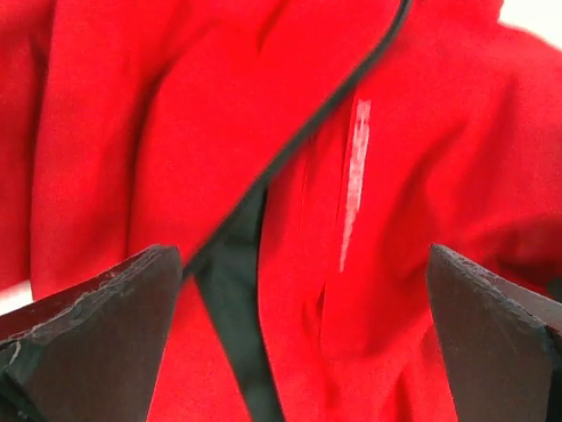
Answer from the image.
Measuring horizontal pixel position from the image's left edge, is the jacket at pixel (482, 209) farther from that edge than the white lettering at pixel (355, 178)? yes
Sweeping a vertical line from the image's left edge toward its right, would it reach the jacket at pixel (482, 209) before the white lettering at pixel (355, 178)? no
